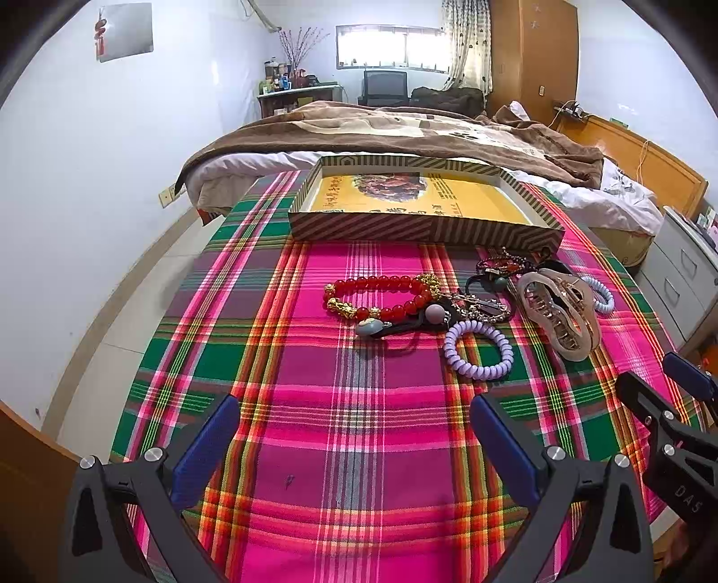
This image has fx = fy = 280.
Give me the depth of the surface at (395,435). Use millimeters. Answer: 149 mm from the camera.
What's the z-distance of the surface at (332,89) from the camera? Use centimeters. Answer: 187.0 cm or so.
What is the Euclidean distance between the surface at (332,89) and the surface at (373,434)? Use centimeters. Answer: 271.7 cm
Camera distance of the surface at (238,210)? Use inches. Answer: I'd estimate 14.2 in.
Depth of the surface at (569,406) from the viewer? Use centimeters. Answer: Maybe 14.9 cm.
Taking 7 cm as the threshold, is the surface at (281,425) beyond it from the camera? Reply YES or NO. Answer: YES.
